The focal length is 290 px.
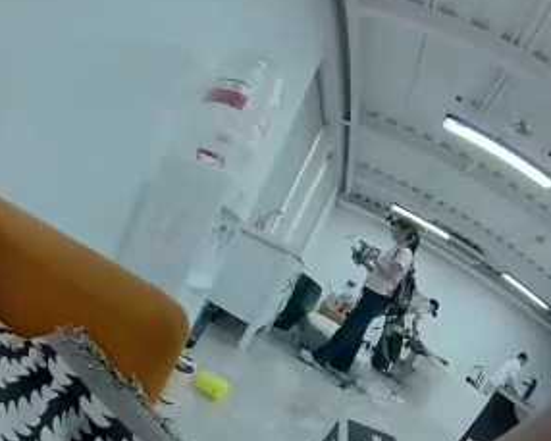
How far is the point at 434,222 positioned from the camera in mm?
5955

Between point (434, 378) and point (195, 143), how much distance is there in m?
4.33

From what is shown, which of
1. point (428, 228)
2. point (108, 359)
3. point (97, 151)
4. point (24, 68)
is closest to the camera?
point (108, 359)

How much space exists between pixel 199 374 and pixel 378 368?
369.9 centimetres

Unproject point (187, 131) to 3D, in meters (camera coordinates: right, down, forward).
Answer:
(-0.300, -0.335, 1.072)

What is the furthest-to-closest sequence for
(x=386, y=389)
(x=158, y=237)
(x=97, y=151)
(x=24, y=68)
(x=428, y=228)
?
(x=428, y=228)
(x=386, y=389)
(x=158, y=237)
(x=97, y=151)
(x=24, y=68)

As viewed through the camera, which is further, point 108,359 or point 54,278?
point 54,278

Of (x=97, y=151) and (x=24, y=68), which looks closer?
(x=24, y=68)

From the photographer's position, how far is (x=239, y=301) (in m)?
2.03

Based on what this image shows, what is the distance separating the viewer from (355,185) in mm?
6657

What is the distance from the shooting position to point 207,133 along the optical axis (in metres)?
1.04

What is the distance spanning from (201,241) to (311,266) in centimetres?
571.2

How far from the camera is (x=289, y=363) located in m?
2.26

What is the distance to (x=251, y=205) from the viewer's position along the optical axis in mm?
2311

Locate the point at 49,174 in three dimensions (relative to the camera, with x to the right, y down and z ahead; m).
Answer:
(-0.597, -0.173, 0.674)

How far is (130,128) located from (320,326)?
3.08 metres

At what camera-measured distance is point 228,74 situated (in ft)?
3.57

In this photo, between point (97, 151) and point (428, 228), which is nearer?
point (97, 151)

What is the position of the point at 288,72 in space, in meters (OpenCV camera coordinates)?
(0.119, -0.985, 2.037)

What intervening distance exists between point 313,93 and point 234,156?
2.64 meters

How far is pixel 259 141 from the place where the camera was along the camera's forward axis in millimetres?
1149

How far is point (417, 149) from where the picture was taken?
4.15 meters

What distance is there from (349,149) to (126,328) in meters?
5.29
